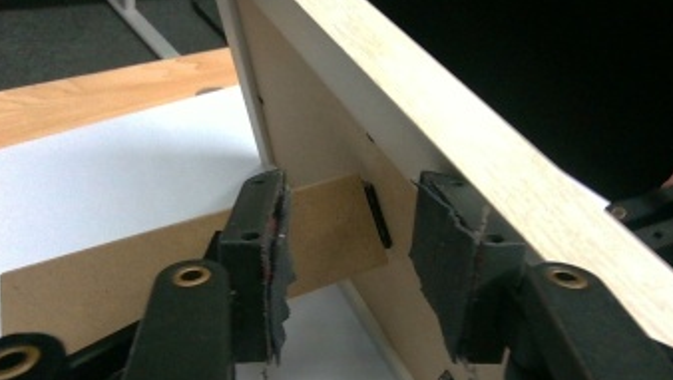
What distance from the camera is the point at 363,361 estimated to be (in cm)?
25.8

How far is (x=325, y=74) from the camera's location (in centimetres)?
13.7

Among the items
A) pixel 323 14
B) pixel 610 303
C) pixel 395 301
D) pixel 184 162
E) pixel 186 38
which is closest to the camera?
pixel 610 303

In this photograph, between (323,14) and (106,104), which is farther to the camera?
(106,104)

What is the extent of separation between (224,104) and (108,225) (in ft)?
0.55

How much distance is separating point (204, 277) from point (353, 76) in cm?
6.6

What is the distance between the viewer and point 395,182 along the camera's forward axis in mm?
140

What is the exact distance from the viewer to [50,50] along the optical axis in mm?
1294

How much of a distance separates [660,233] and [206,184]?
0.871ft

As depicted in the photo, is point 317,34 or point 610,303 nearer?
point 610,303

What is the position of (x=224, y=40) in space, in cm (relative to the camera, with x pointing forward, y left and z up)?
(162.2, 43.1, 57.0)

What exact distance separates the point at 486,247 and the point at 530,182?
0.02 metres

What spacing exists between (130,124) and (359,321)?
0.764 feet

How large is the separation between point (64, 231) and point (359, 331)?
0.19 meters

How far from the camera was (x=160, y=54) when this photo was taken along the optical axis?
1417 millimetres

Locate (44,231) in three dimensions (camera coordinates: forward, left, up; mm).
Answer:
(249, 176, -25)

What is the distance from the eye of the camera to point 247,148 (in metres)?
0.36

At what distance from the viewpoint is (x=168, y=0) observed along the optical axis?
1716mm

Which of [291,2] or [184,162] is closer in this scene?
[291,2]

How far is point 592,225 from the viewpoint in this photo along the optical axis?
79 millimetres

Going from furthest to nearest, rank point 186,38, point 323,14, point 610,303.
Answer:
point 186,38 → point 323,14 → point 610,303

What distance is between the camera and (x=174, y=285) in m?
0.07

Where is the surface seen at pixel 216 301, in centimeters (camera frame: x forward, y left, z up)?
(6.3, 1.8, -1.6)
